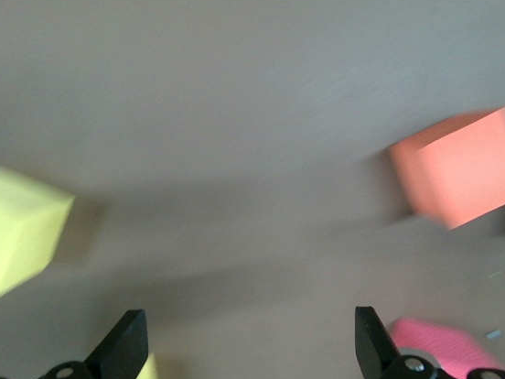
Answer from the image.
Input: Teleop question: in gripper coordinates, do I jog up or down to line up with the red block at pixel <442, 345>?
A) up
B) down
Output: B
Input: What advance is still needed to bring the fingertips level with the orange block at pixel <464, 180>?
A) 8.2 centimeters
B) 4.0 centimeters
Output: A
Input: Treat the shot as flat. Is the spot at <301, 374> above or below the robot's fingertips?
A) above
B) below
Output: B
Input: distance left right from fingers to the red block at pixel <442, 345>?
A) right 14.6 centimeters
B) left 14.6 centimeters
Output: A
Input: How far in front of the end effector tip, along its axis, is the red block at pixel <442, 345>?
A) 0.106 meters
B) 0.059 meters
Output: A
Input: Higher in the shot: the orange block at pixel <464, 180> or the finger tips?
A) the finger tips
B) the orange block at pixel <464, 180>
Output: B
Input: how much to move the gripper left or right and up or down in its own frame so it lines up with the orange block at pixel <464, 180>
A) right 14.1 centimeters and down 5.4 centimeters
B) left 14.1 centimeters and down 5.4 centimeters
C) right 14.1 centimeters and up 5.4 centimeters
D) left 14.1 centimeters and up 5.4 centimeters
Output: C
